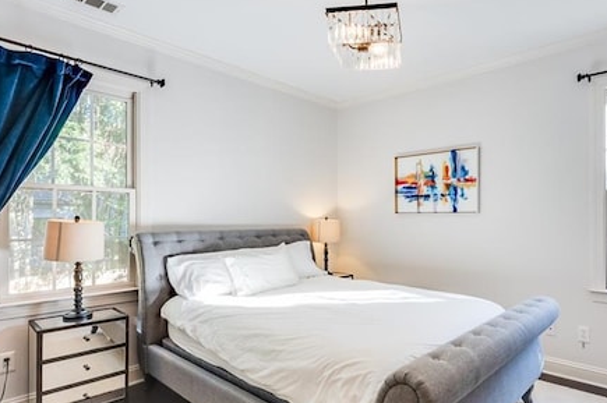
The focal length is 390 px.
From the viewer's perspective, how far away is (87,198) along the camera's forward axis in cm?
319

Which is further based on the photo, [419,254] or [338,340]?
[419,254]

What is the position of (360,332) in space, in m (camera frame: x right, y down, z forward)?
(0.31, 0.69, 1.98)

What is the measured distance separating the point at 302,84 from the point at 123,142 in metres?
1.91

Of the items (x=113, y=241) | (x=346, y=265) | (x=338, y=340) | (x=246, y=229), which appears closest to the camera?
(x=338, y=340)

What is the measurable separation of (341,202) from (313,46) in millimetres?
2066

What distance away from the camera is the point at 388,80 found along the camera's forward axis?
4105 mm

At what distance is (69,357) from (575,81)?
13.8ft

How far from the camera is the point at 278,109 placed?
4.39 metres

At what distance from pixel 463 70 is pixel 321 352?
3080 mm

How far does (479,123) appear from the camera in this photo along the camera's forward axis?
11.6 feet

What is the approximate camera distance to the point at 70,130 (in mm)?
3135

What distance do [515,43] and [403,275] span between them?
97.7 inches

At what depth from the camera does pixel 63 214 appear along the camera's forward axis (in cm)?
308

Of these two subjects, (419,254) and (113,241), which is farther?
(419,254)

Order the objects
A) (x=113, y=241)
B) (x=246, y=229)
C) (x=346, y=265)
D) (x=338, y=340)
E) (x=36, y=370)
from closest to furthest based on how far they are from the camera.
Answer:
(x=338, y=340) → (x=36, y=370) → (x=113, y=241) → (x=246, y=229) → (x=346, y=265)

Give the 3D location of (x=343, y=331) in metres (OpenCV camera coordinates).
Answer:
(0.23, 0.70, 2.03)

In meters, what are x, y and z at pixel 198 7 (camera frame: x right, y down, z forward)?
(-0.70, -1.34, 2.91)

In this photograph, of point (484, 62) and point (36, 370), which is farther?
point (484, 62)

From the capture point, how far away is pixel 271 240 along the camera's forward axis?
400 cm

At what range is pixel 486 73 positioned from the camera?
3511 mm

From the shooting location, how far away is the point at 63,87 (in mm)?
2918

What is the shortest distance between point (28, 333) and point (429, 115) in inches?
150
